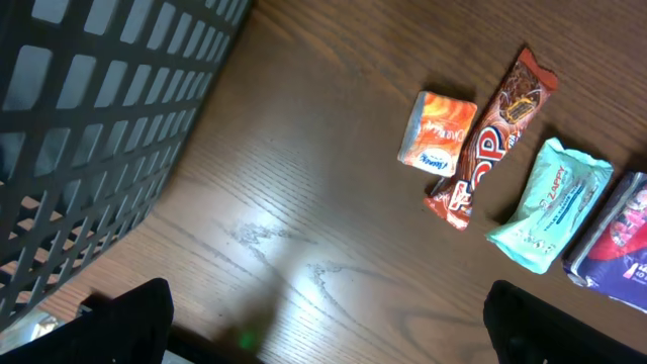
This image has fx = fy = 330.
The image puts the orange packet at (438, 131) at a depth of 31.1 cm.
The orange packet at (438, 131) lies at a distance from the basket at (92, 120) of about 26.9 cm.
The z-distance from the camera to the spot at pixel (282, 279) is 39.4 cm.
